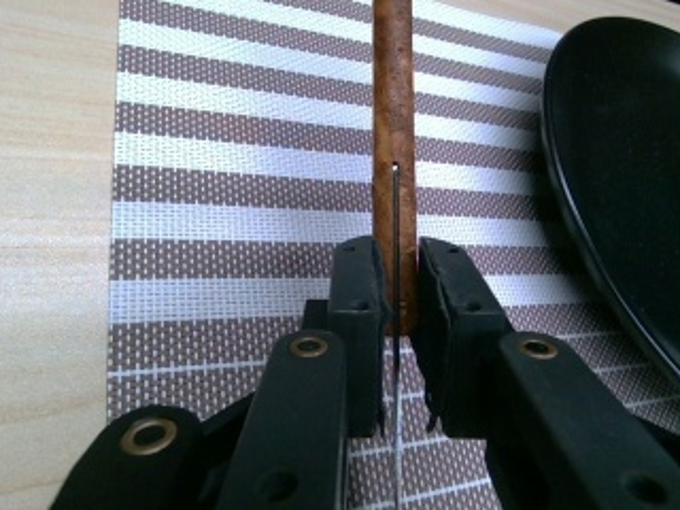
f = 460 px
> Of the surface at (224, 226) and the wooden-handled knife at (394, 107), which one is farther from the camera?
the surface at (224, 226)
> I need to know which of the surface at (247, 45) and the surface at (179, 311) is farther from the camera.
the surface at (247, 45)
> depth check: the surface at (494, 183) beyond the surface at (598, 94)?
nope
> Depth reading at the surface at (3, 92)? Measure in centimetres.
12.8 centimetres
